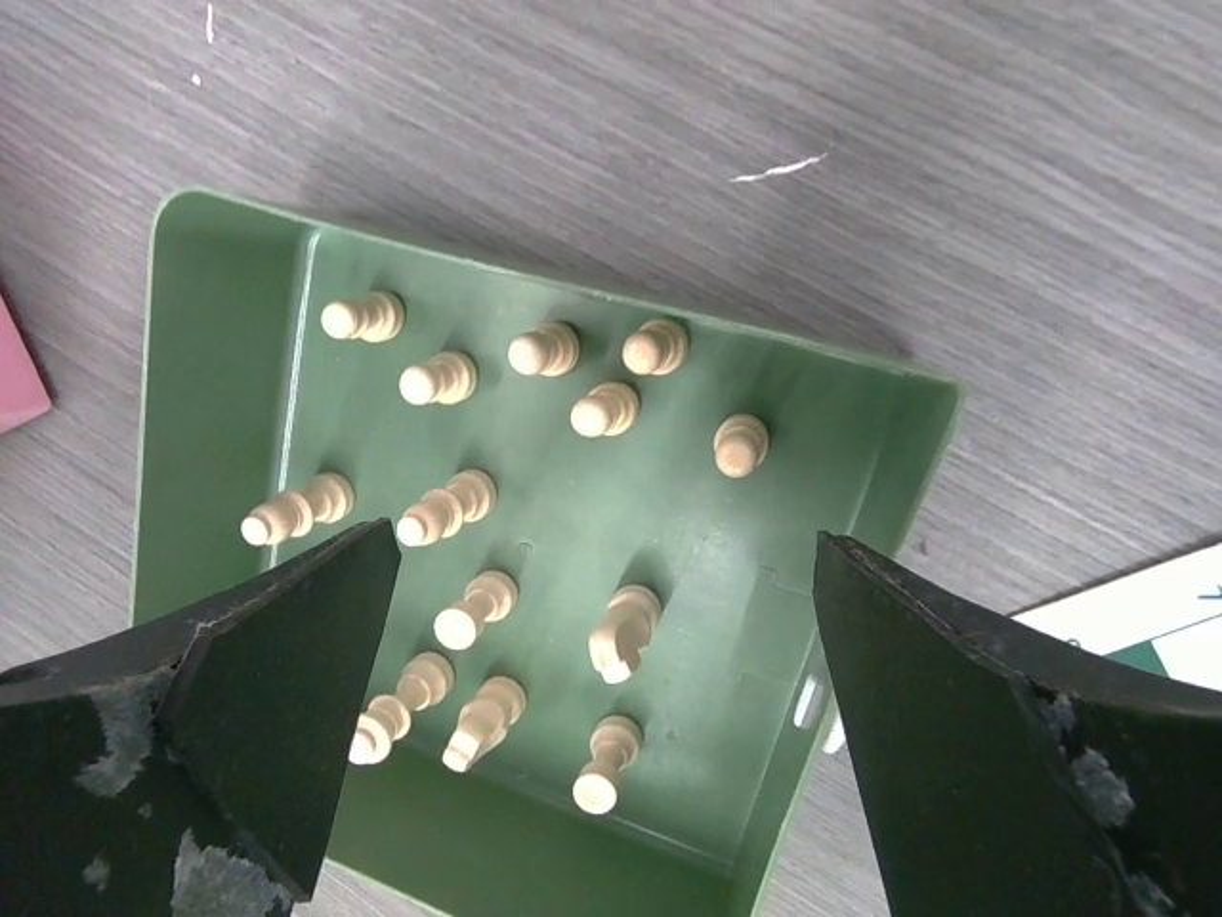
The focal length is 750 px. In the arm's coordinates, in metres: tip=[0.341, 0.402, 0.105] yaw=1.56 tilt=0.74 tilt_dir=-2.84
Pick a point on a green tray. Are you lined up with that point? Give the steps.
Green tray: at (260, 402)
Spot straight below the gripper: (677, 473)
Gap right in the image ≈ -0.133 m
Gap up in the image ≈ 0.020 m
Image right, in the arm's axes = (cos(yaw), sin(yaw)) = (cos(1.56), sin(1.56)) = (0.011, 1.000)
Image up, in the arm's axes = (-sin(yaw), cos(yaw)) = (-1.000, 0.011)
Move = gap right * image right + gap up * image up = -0.133 * (0.011, 1.000) + 0.020 * (-1.000, 0.011) = (-0.021, -0.133) m
Goal = tip + move = (0.341, 0.402) + (-0.021, -0.133) = (0.320, 0.269) m
Distance to move = sqrt((-0.021)^2 + (-0.133)^2) = 0.135 m
Lined up (within 0.02 m)? 0.135 >= 0.02, so no
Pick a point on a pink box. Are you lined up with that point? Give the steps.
Pink box: at (23, 392)
Spot straight below the gripper: (677, 473)
Gap right in the image ≈ -0.241 m
Gap up in the image ≈ 0.019 m
Image right, in the arm's axes = (cos(yaw), sin(yaw)) = (cos(1.56), sin(1.56)) = (0.011, 1.000)
Image up, in the arm's axes = (-sin(yaw), cos(yaw)) = (-1.000, 0.011)
Move = gap right * image right + gap up * image up = -0.241 * (0.011, 1.000) + 0.019 * (-1.000, 0.011) = (-0.022, -0.241) m
Goal = tip + move = (0.341, 0.402) + (-0.022, -0.241) = (0.319, 0.161) m
Distance to move = sqrt((-0.022)^2 + (-0.241)^2) = 0.242 m
Lined up (within 0.02 m)? 0.242 >= 0.02, so no
